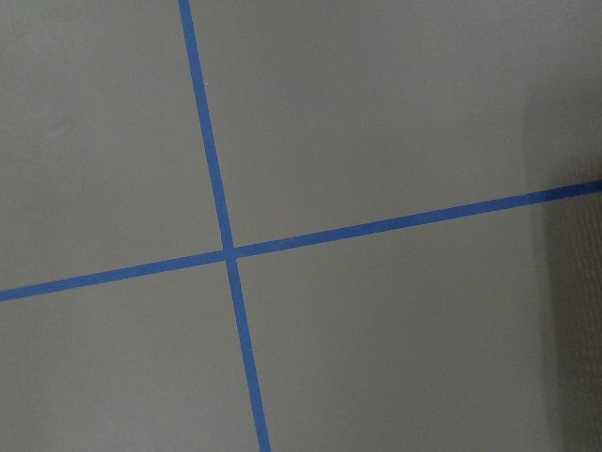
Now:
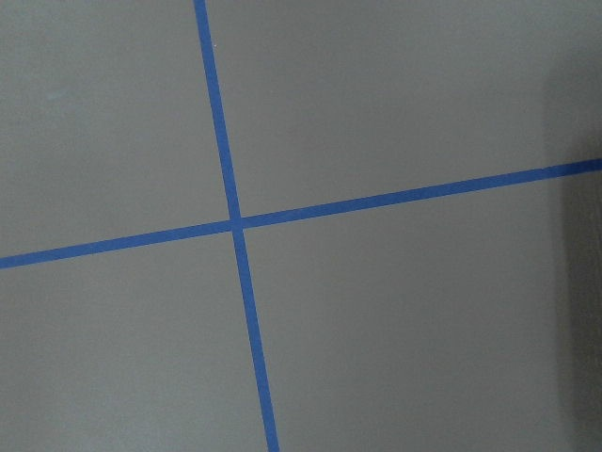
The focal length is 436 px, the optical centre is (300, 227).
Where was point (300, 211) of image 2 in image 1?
[291, 240]
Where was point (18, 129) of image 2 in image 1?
[18, 166]
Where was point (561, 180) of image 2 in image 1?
[541, 205]
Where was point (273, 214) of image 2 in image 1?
[265, 243]
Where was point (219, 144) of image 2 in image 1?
[212, 177]
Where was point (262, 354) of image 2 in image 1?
[257, 380]
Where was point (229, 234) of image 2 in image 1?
[223, 263]
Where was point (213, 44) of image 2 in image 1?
[205, 82]
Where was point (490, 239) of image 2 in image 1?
[475, 264]
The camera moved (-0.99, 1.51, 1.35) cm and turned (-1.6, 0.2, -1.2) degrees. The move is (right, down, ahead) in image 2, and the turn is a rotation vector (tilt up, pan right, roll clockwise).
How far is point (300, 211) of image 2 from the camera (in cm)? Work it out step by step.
Match in image 1: (291, 240)
Lens distortion: small
Corrected for the turn = (291, 240) rotated by (1.6, -0.2, 1.2) degrees = (289, 228)
Parallax in y = 228 - 211 = 17 px
Pixels from centre = 228 - 227 = 1 px
Depth = (focal length * move down - pixels from centre * move ahead) / parallax = (436 * 1.51 - 1 * 1.35) / 17 = (658.36 - 1.35) / 17 = 657.01 / 17 = 38.6 cm
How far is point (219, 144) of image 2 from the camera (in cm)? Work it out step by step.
Match in image 1: (212, 177)
Lens distortion: small
Corrected for the turn = (212, 177) rotated by (1.6, -0.2, 1.2) degrees = (211, 163)
Parallax in y = 163 - 144 = 19 px
Pixels from centre = 163 - 227 = -64 px
Depth = (focal length * move down - pixels from centre * move ahead) / parallax = (436 * 1.51 - (-64) * 1.35) / 19 = (658.36 - (-86.4)) / 19 = 744.76 / 19 = 39.2 cm
